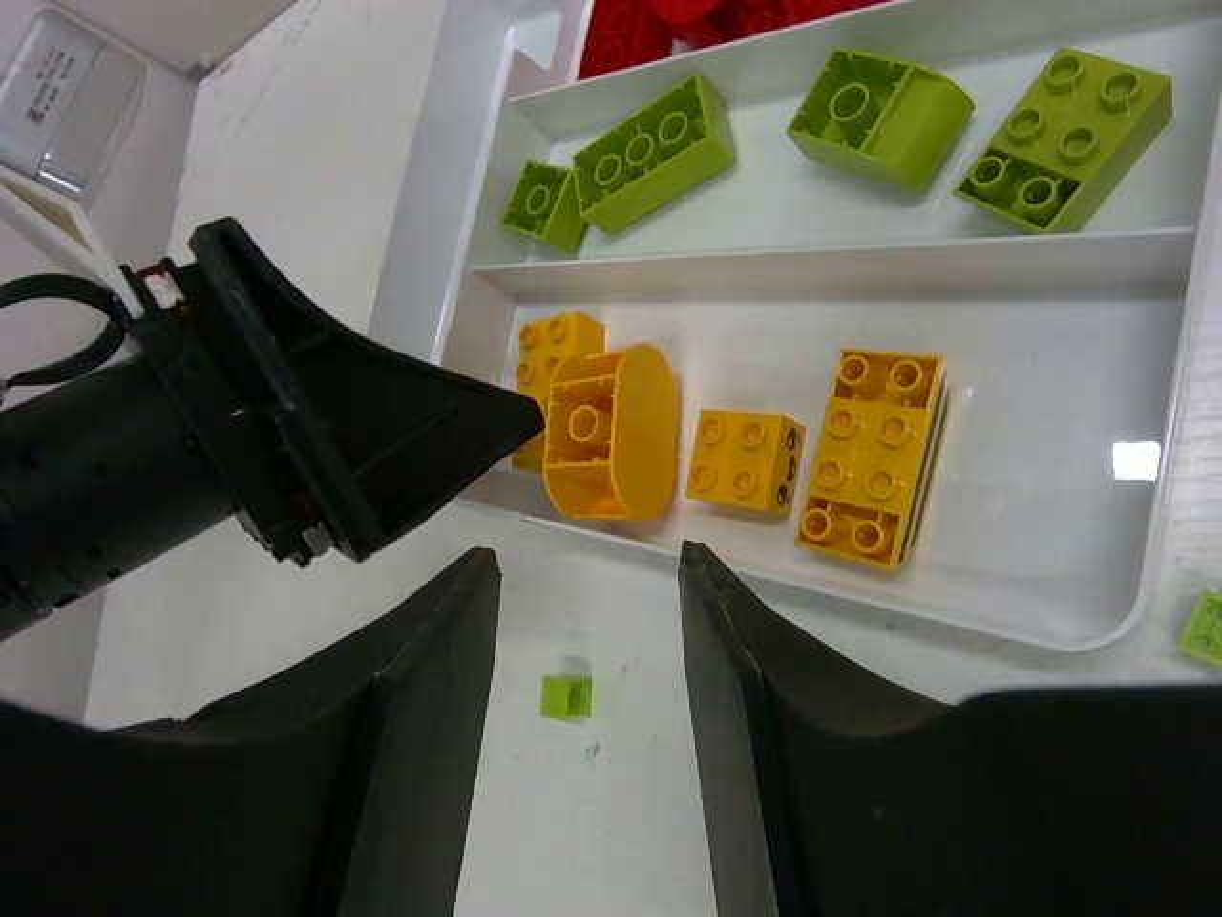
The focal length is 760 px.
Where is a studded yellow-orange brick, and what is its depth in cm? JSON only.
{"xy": [749, 453], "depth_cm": 24.7}
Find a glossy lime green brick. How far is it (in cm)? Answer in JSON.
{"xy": [1093, 113], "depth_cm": 20.1}
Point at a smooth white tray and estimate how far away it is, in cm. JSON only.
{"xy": [1058, 333], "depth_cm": 21.5}
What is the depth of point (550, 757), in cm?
30.5
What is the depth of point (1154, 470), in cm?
19.5
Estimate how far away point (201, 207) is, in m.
0.65
